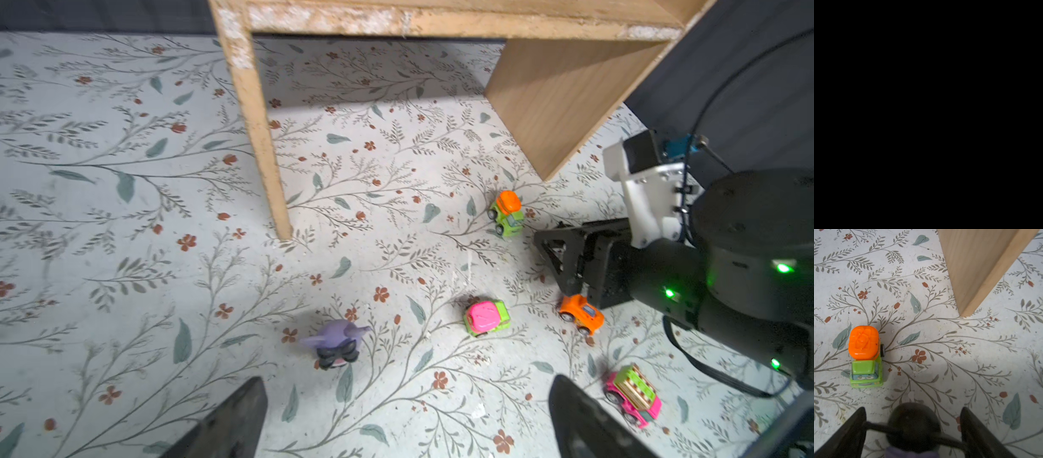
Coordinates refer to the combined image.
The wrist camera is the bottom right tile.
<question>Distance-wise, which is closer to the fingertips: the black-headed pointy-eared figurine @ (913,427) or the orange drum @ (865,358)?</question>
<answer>The black-headed pointy-eared figurine</answer>
